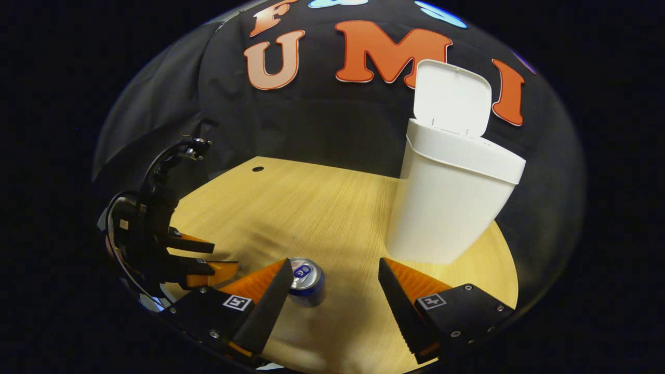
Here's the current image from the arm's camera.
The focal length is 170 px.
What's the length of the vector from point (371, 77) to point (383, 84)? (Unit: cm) Roughly 4.2 cm in a straight line.
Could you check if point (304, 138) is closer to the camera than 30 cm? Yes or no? no
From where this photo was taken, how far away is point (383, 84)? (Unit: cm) I'd estimate 36.8 cm.
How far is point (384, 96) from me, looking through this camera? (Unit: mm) Maybe 396 mm.
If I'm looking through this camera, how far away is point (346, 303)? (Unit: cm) Close to 21.5 cm.
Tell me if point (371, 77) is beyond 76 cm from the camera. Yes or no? no
